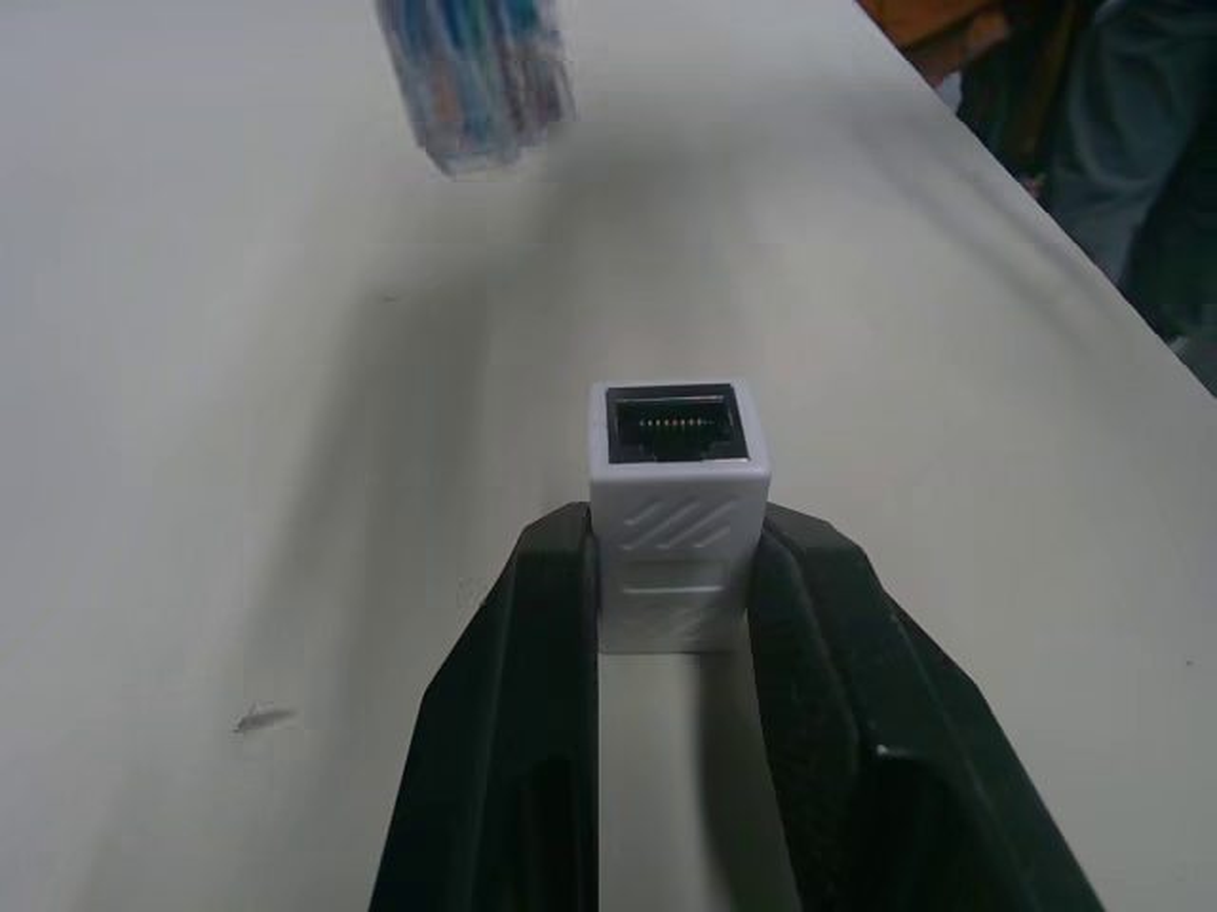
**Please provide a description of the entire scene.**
Two dark gripper fingers hold a small white plastic piece with a socket facing up, above a pale, lightly marked surface. A blurred, multicoloured object with a clear edge appears at the top of the view. Beyond the edge of the surface at the upper right, there are dark, orange-brown and grey-blue shapes that are out of focus.

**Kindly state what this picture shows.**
The picture shows a dark two-fingered gripper grasping a small white network-style coupler over a pale surface, with a blurred multicoloured item nearby.

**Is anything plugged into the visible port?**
No, the visible port is empty, with its metal contacts exposed.

**Distance of the white coupler at (679, 515) from the lens? A rough figure will do. Reply in plain English.**
Along the camera's viewing axis, the white coupler at (679, 515) is 8cm out.

**Could you tell me whether the white coupler at (679, 515) would fit into a gap 3cm wide? (Y/N)**
Y.

